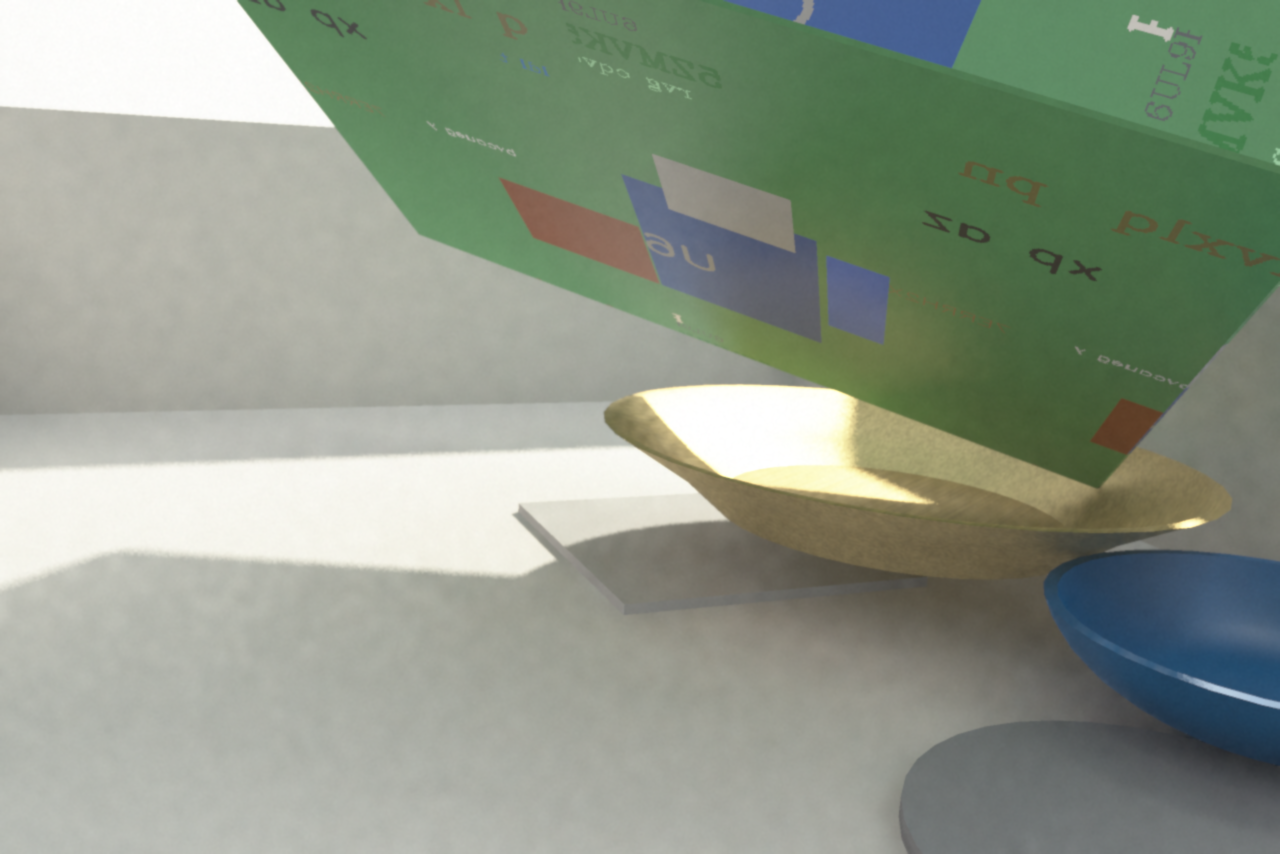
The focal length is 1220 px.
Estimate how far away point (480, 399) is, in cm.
54.8
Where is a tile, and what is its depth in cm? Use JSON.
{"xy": [689, 555], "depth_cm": 34.9}
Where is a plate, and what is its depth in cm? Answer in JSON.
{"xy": [900, 479], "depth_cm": 37.8}
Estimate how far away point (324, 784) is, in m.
0.219
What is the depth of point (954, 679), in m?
0.282
